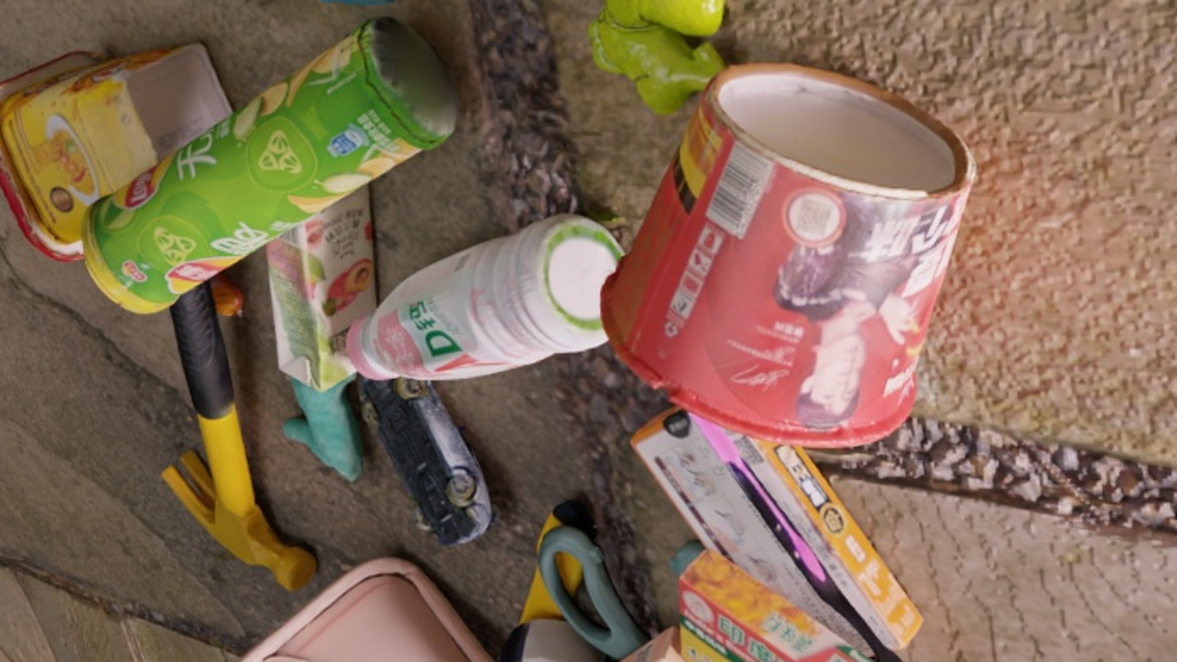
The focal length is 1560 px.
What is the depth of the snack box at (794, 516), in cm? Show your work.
Opposite edges: (638, 429), (922, 625)
True span parallel to the image plane ≈ 17.2 cm
Span in pixels = √((922 - 638)² + (625 - 429)²) = 345 px
Depth = focal length × true span / span in pixels = 1560 × 17.2 / 345 = 77.8 cm
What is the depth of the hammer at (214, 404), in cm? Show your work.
Opposite edges: (180, 296), (291, 590)
True span parallel to the image plane ≈ 21.1 cm
Span in pixels = √((291 - 180)² + (590 - 296)²) = 314 px
Depth = focal length × true span / span in pixels = 1560 × 21.1 / 314 = 104.8 cm
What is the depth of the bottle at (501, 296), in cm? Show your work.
Opposite edges: (345, 338), (618, 264)
True span parallel to the image plane ≈ 15.0 cm
Span in pixels = √((618 - 345)² + (338 - 264)²) = 283 px
Depth = focal length × true span / span in pixels = 1560 × 15.0 / 283 = 82.7 cm
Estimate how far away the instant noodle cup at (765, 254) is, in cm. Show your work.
Opposite edges: (852, 77), (736, 431)
True span parallel to the image plane ≈ 15.0 cm
Span in pixels = √((852 - 736)² + (431 - 77)²) = 373 px
Depth = focal length × true span / span in pixels = 1560 × 15.0 / 373 = 62.7 cm
